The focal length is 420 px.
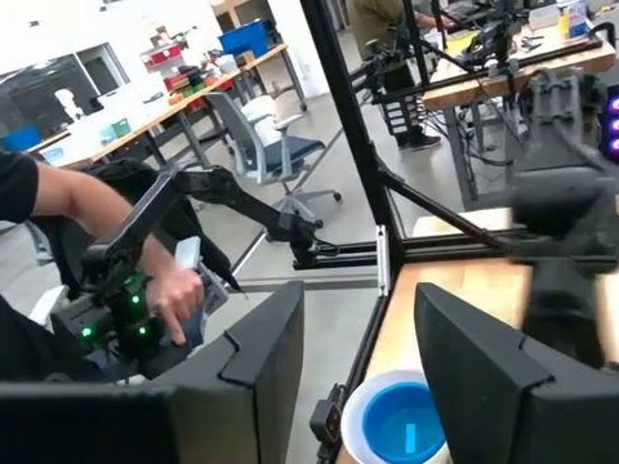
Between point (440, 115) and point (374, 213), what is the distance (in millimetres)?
1271

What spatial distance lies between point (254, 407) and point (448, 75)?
2220mm

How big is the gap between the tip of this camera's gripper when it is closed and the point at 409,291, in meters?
0.776

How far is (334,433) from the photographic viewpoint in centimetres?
62.0

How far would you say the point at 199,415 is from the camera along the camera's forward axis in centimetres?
4.3

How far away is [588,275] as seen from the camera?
0.961 feet

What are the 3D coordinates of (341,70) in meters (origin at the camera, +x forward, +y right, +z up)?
(0.739, 0.057, 0.288)

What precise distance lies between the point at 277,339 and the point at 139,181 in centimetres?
177.1

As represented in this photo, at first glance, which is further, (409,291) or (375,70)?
(375,70)

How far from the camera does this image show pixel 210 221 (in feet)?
12.854

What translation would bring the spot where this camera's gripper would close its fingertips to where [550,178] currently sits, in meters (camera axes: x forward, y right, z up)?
(0.219, 0.179, 0.061)

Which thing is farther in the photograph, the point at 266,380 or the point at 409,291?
the point at 409,291

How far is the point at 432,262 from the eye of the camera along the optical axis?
897 mm

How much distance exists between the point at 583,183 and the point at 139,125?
11.880ft

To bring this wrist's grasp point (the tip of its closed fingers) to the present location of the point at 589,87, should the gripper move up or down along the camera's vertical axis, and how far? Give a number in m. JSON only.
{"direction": "up", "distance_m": 0.161}

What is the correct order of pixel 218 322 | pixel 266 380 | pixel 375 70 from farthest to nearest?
pixel 218 322, pixel 375 70, pixel 266 380

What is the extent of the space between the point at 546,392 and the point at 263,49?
5532mm

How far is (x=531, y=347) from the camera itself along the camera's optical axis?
67 millimetres

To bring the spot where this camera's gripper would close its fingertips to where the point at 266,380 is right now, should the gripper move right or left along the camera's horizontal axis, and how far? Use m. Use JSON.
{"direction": "left", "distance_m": 0.022}

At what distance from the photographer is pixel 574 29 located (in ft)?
5.856

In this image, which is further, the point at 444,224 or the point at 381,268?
the point at 444,224

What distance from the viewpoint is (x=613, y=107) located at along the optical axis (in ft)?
7.003

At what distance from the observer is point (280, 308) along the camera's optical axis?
0.288ft

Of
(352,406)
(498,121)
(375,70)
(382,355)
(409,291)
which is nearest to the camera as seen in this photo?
(352,406)

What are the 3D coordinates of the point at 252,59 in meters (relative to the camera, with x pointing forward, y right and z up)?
(4.999, -0.681, 2.058)

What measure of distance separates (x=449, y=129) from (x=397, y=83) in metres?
0.370

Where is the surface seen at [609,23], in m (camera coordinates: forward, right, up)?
(1.730, 1.293, 0.898)
